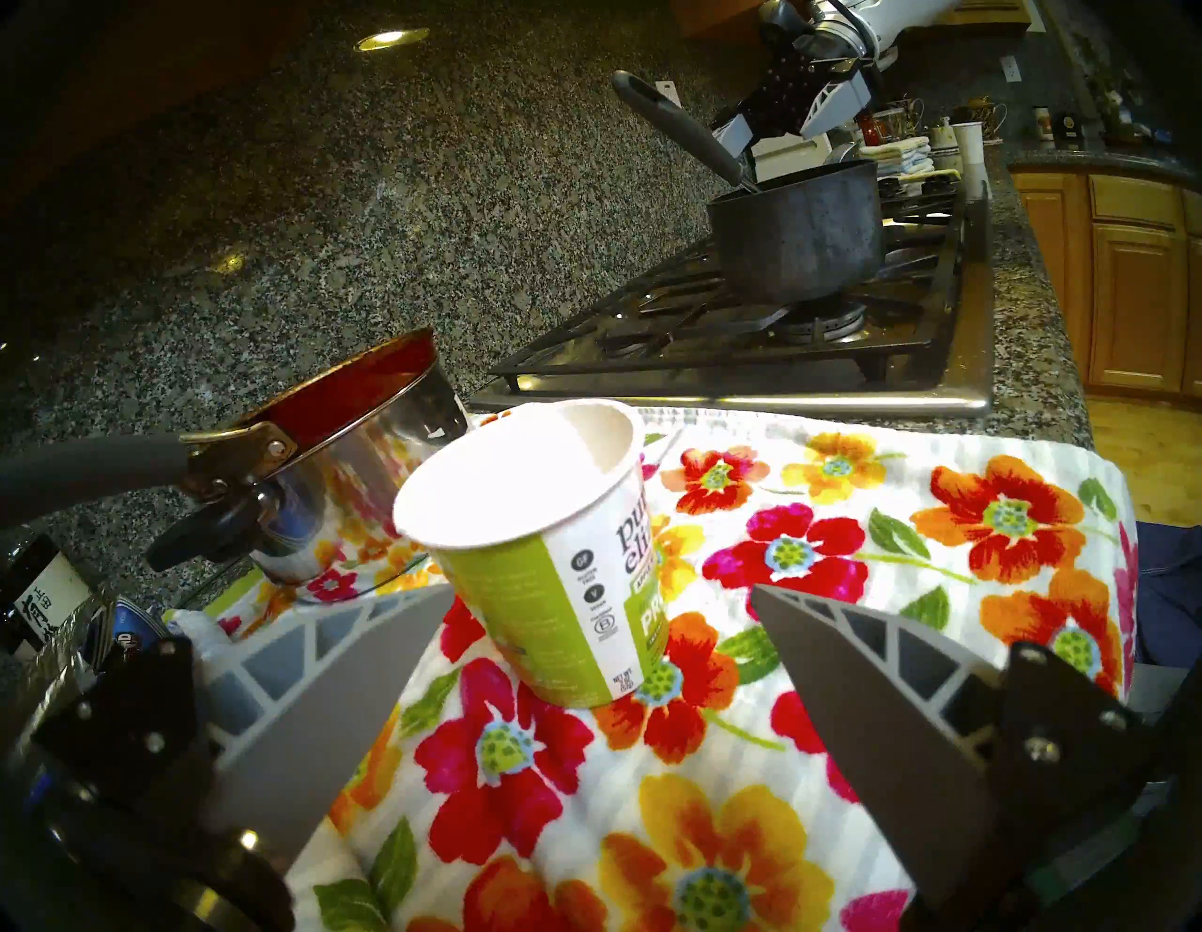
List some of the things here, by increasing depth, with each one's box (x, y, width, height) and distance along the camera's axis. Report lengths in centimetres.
1. floral cloth towel: [289, 409, 848, 523], 12.9 cm
2. green and white paper cup: [393, 400, 275, 307], 13.0 cm
3. stainless steel saucepan: [0, 329, 468, 272], 24.1 cm
4. gas stove: [469, 186, 524, 231], 25.5 cm
5. stainless steel saucepan: [612, 71, 272, 234], 32.5 cm
6. white cup: [952, 121, 32, 44], 93.4 cm

